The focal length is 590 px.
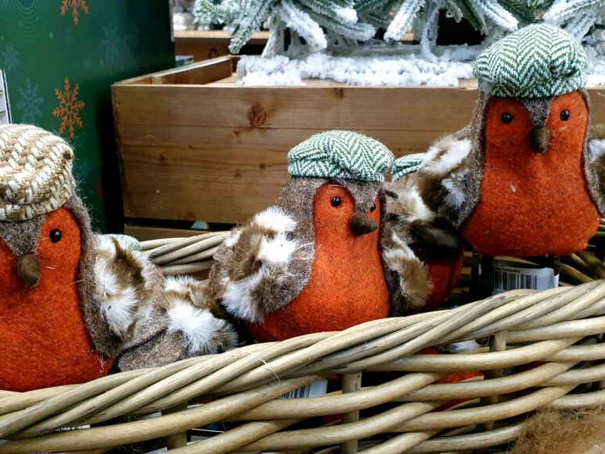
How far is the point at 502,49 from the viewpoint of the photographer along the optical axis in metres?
0.51

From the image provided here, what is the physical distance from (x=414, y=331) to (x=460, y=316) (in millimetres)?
41

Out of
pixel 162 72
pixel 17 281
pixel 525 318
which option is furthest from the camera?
pixel 162 72

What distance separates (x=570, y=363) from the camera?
53cm

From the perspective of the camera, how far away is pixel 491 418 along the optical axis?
1.64ft

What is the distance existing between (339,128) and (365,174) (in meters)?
0.39

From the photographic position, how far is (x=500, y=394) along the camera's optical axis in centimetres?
50

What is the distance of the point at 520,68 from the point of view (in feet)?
1.62

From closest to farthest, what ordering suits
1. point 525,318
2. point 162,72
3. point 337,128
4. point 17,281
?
point 17,281 < point 525,318 < point 337,128 < point 162,72

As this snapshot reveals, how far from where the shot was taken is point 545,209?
0.55 m

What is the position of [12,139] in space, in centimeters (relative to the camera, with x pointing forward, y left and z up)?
(40, 20, 6)

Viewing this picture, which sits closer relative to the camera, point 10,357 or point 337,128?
point 10,357

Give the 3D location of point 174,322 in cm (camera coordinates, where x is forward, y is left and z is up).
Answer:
(49, 11, -8)

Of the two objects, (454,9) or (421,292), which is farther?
(454,9)

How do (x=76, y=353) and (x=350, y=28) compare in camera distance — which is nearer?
(x=76, y=353)

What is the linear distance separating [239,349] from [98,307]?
115 millimetres

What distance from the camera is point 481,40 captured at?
1.28 m

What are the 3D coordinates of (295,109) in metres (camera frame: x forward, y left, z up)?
(0.85, 0.01, 0.17)

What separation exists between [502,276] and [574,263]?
0.36 feet

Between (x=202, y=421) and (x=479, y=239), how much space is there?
0.33m

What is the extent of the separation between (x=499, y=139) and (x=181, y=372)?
1.13 feet

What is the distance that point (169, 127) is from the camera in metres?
0.89

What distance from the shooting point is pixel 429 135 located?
0.84m
